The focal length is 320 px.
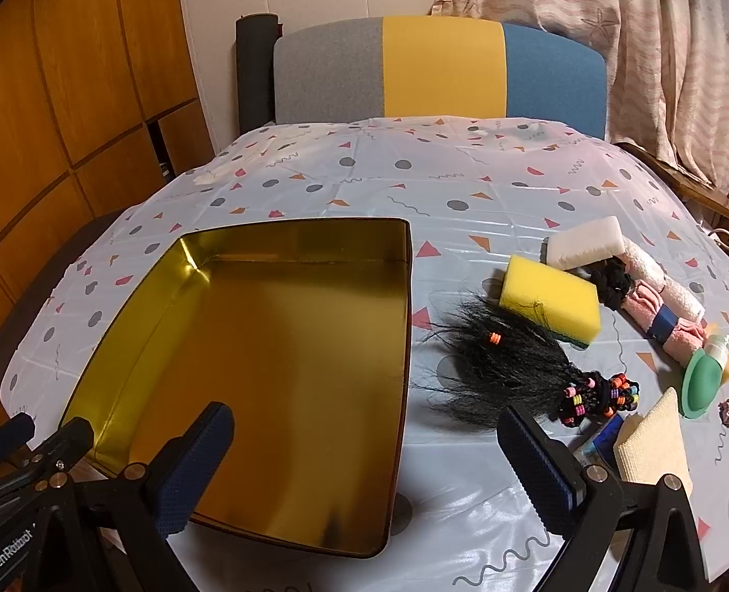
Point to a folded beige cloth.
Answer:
(655,440)

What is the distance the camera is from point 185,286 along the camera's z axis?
337mm

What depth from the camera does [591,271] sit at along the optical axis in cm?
29.4

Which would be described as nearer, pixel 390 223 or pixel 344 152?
pixel 390 223

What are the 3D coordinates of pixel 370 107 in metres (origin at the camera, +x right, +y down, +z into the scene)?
(0.019, -0.592, 0.863)

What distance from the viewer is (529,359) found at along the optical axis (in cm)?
19.0

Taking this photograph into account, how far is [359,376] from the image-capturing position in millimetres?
238

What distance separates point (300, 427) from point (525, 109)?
1024 mm

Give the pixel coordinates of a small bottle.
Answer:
(703, 379)

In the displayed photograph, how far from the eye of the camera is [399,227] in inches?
11.62

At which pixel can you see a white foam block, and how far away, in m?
(586, 248), 0.272 m

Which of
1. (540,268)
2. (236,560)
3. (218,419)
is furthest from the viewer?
(540,268)

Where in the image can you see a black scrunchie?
(610, 281)

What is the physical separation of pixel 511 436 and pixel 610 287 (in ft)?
0.94

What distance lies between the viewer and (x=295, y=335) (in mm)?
272

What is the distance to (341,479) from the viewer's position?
18.2cm

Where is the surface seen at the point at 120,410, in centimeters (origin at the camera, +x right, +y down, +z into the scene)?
(-23.5, 10.6, 22.1)

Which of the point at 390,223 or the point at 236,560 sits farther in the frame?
the point at 390,223

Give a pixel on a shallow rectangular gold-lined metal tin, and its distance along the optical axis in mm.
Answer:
(275, 364), 252 mm

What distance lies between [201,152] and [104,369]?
1352 mm

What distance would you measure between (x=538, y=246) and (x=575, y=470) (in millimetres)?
343

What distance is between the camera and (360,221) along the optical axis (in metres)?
0.30

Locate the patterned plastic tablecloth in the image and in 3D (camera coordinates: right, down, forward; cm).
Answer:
(470, 188), at (16.7, -17.1, 46.1)
